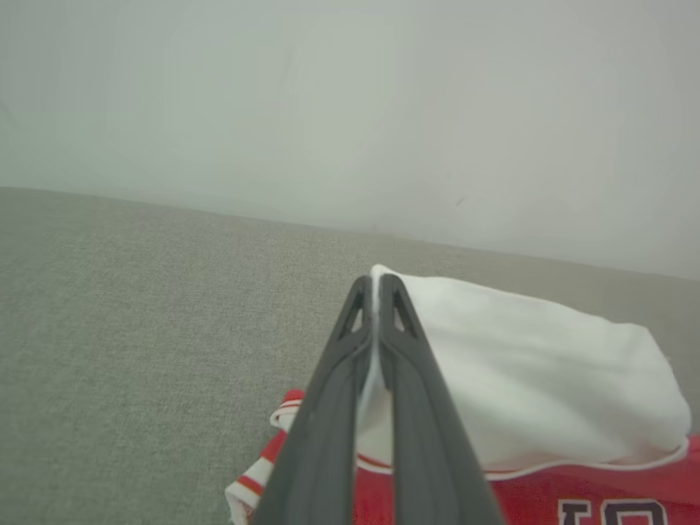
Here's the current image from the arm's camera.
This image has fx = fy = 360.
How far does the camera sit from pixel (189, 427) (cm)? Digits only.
17.0
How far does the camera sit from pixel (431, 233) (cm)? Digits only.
56.3
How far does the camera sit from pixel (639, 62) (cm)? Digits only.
44.2
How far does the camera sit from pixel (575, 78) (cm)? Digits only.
45.1
